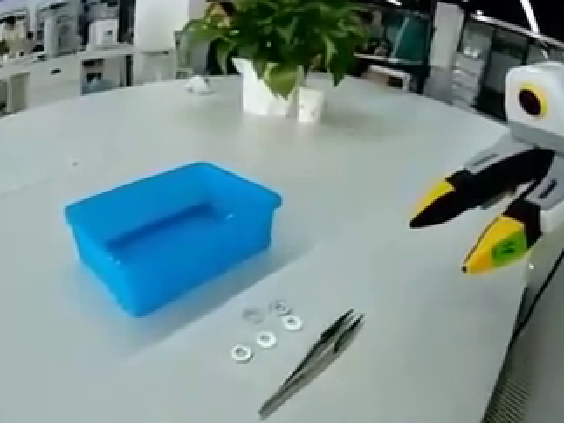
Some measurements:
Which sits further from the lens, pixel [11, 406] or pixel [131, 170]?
pixel [131, 170]
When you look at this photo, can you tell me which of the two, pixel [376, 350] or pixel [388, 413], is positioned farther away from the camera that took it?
pixel [376, 350]
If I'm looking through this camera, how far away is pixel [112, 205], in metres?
0.322 m
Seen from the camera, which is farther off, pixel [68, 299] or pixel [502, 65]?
pixel [502, 65]
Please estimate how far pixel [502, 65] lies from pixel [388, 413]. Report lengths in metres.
5.912 m
